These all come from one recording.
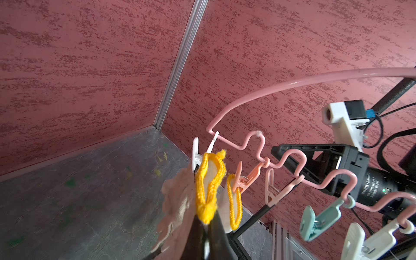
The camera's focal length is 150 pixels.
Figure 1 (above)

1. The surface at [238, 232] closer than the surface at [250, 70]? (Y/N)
Y
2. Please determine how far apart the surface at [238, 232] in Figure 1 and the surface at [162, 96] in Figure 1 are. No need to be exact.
62 centimetres
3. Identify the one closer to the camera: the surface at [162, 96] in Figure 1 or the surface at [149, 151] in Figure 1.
the surface at [149, 151] in Figure 1
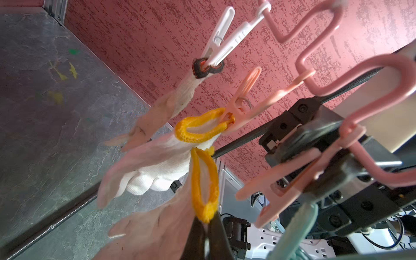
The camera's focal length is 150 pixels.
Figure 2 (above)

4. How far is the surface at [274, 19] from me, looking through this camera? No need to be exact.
37 centimetres
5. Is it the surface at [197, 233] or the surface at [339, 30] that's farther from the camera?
the surface at [339, 30]
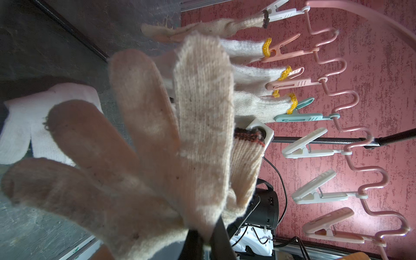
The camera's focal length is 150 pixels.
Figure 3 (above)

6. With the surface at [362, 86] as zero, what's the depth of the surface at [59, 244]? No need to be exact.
-31 centimetres
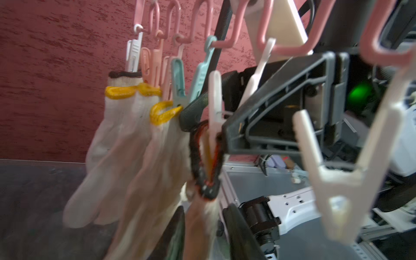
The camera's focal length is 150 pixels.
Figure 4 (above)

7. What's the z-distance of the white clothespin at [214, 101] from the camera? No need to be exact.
9 centimetres
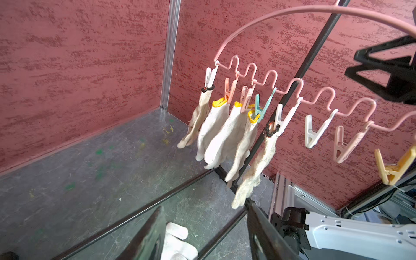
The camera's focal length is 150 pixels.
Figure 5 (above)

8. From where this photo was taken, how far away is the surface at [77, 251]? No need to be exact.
33 centimetres
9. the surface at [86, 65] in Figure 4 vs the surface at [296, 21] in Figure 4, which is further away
the surface at [86, 65] in Figure 4
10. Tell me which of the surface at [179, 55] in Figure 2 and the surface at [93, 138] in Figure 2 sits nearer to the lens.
the surface at [93, 138] in Figure 2
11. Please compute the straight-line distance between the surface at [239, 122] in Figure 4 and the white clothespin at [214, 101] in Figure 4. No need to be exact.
2 centimetres
